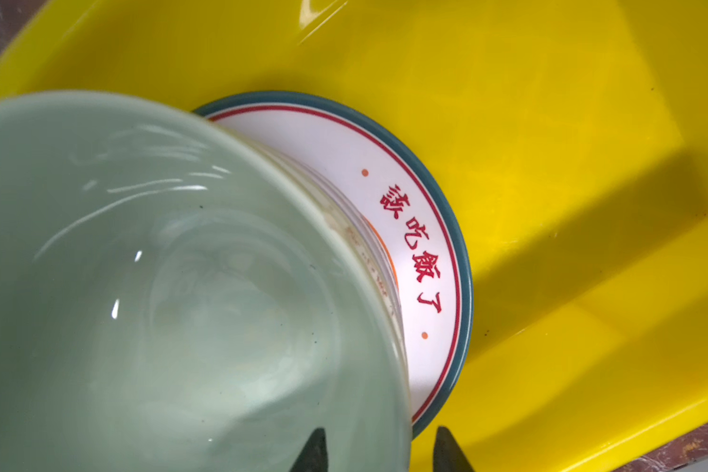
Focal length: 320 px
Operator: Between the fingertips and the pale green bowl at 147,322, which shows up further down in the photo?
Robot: the fingertips
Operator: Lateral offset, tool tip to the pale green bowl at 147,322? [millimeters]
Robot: left 98 millimeters
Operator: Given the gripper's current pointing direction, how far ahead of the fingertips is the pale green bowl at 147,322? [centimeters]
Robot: 5.1 centimeters
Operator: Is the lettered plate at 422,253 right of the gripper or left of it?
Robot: right
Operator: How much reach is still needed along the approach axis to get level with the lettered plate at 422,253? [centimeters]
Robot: 9.2 centimeters
